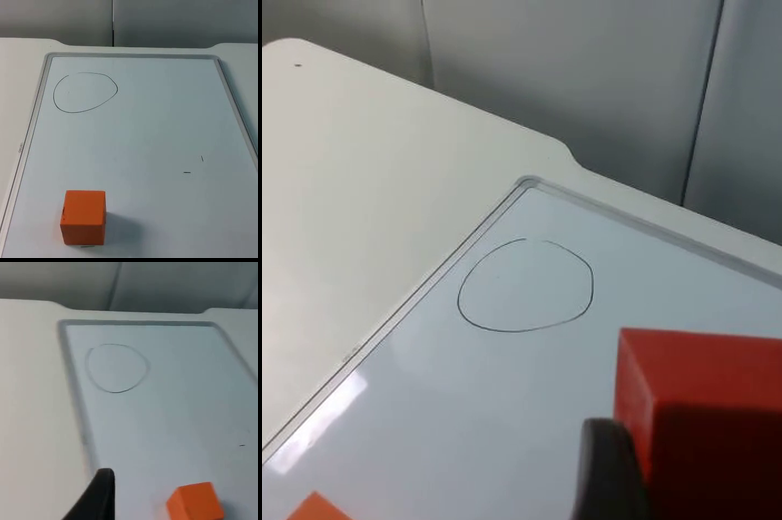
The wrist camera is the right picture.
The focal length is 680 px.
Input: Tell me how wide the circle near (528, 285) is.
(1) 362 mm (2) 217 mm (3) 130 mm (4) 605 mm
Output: 3
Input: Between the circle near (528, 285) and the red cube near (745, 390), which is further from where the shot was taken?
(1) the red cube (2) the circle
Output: 2
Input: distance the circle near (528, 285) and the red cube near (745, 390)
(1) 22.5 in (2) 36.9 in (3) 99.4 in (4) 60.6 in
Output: 1
